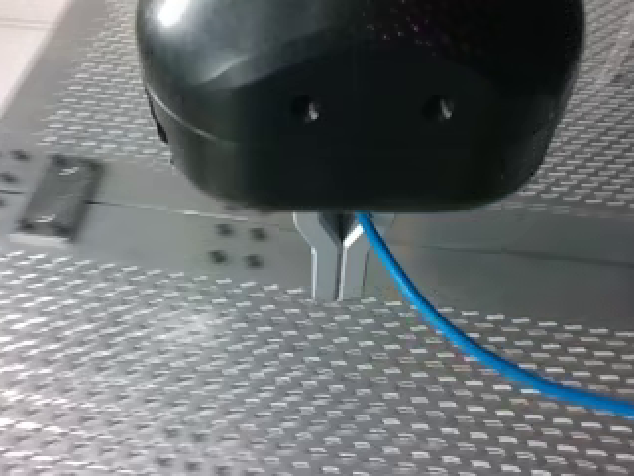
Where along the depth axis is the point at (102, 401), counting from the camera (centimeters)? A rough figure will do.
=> Estimated at 42 centimeters.
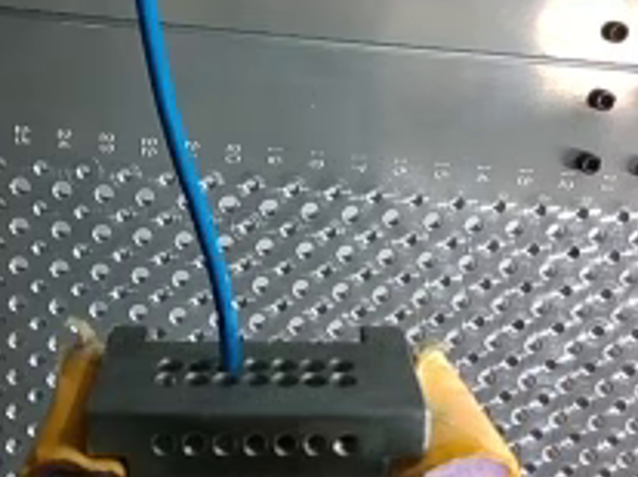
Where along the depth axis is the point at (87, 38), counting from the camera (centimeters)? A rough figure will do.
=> Estimated at 42 centimeters.
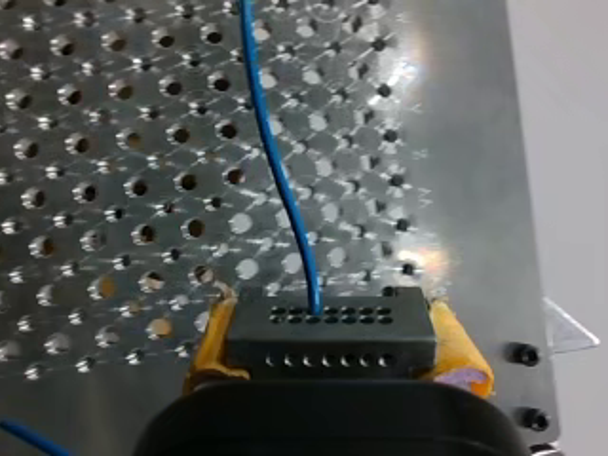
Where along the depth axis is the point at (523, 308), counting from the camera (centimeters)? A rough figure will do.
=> Estimated at 26 centimeters.
